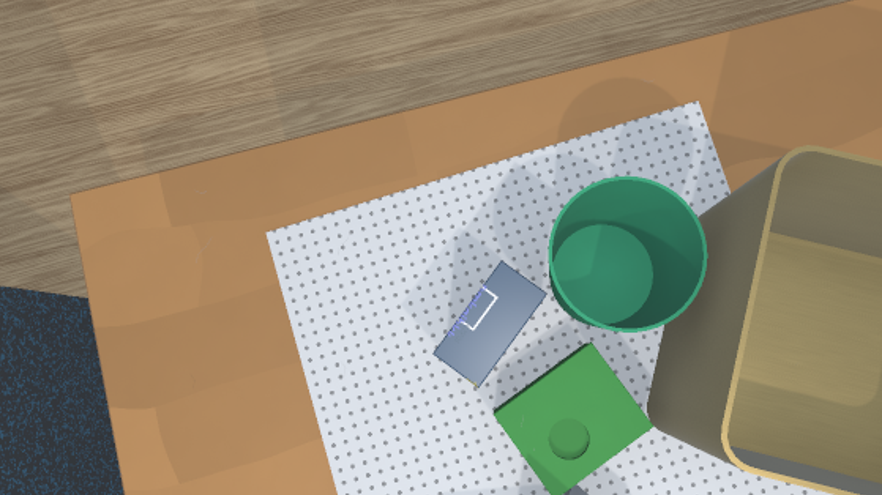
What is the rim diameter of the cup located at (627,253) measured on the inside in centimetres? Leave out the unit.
8.0

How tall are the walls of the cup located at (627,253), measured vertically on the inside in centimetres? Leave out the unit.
9.4

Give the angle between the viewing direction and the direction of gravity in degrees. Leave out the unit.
10

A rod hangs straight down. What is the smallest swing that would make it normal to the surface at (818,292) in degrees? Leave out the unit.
0

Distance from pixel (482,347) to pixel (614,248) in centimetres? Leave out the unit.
13.8

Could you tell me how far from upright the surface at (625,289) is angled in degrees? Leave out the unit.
90

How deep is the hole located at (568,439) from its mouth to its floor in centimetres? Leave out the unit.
0.5

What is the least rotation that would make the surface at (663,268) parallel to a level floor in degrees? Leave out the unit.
86

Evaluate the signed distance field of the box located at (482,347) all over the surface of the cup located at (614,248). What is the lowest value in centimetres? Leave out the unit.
0.5

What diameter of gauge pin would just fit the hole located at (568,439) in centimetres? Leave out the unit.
2.5

